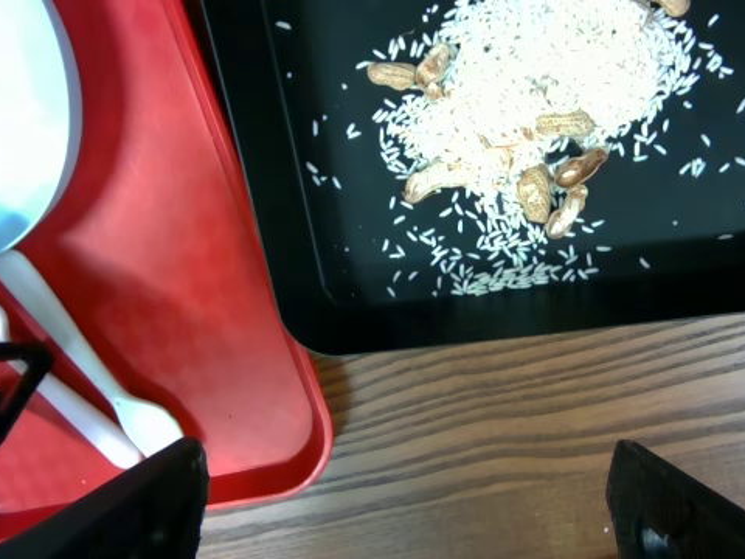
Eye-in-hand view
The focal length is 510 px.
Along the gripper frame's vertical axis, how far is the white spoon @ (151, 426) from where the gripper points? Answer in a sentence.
Shift 128mm down.

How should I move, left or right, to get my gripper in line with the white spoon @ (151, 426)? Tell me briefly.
Left.

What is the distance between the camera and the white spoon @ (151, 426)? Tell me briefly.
Around 291mm.

